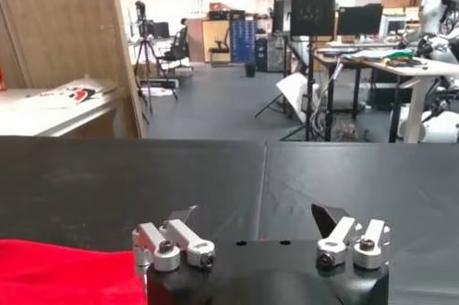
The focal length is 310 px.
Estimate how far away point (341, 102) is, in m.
3.684
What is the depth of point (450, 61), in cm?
226.4
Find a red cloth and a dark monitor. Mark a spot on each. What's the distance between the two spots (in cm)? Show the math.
Red cloth: pixel (11, 272), depth ~ 30.4 cm
Dark monitor: pixel (360, 19), depth ~ 359.8 cm
Difference across the image ~ 228.0 cm
Depth difference = 359.8 - 30.4 = 329.4 cm
Total distance = sqrt(difference across the image**2 + depth difference**2) = sqrt(228.0**2 + 329.4**2) = 400.6 cm
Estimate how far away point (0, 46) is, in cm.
140.8
